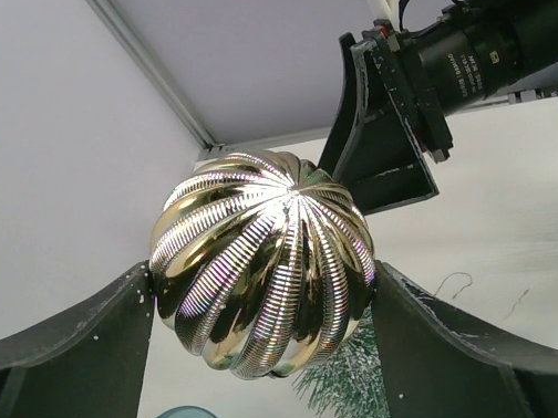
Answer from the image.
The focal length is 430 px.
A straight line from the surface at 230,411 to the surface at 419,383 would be 56.6 centimeters long.
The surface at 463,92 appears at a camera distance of 27.8 centimeters.
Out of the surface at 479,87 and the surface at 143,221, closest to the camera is the surface at 479,87.
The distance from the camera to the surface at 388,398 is 12.7 centimeters.
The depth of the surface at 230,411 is 60.0 centimeters.
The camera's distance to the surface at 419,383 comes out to 10.0 centimeters.
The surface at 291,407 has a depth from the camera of 56.8 centimeters.
